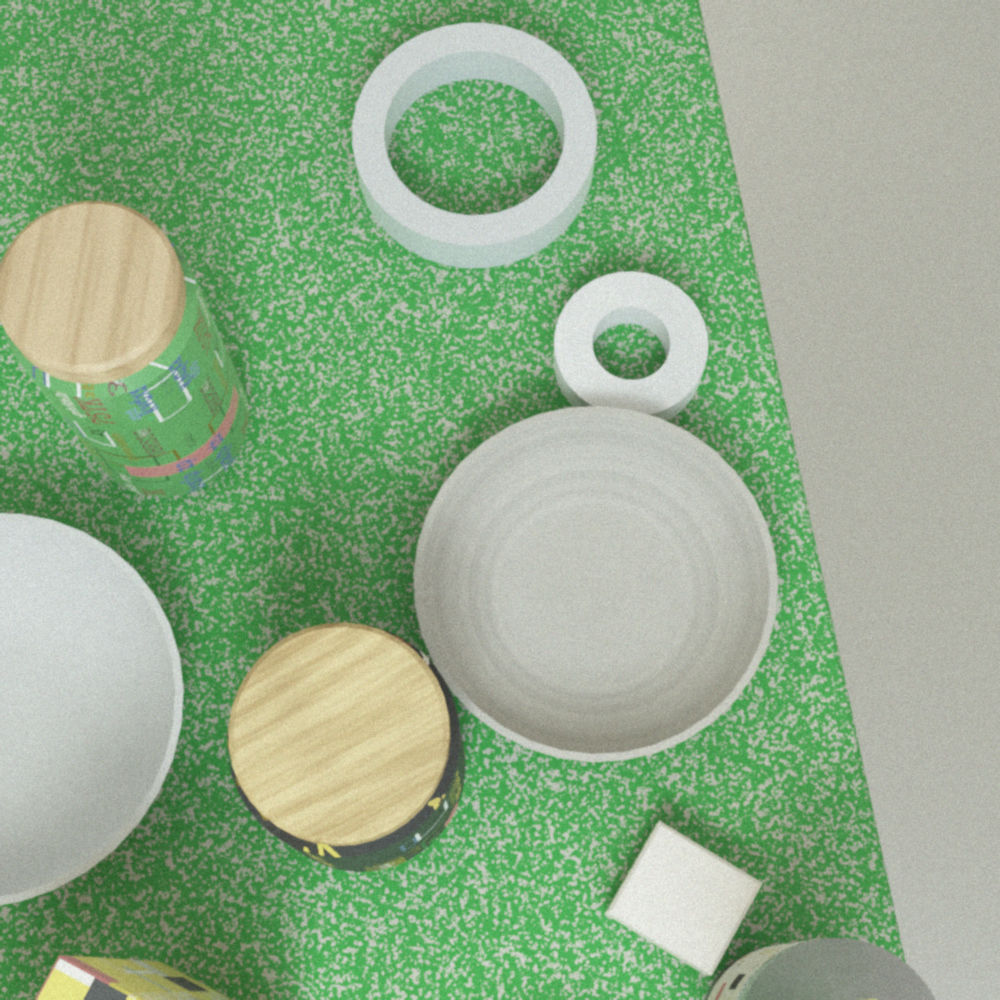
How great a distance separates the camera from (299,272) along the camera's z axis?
0.750 m

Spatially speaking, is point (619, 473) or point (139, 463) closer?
point (139, 463)

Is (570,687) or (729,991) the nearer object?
(729,991)

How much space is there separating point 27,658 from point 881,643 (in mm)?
832

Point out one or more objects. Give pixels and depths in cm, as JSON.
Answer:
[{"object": "bowl", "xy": [595, 584], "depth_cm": 70.9}, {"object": "jar", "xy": [124, 346], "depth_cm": 58.1}]

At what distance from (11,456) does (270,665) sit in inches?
7.76

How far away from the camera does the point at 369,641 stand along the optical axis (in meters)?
0.597

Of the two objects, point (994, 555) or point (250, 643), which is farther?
point (994, 555)

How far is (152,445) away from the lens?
65.3 centimetres

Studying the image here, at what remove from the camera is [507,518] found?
71.3 cm

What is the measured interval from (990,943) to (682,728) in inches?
29.56

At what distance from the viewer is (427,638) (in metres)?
0.677

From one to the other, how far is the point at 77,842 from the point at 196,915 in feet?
0.178

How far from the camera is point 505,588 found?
709mm

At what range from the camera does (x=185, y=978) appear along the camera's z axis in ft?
2.160

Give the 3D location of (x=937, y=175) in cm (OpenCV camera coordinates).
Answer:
(36.7, -27.2, 148.1)

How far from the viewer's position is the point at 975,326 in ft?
4.743

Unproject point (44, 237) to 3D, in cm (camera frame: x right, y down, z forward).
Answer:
(-15.2, -8.8, 59.1)
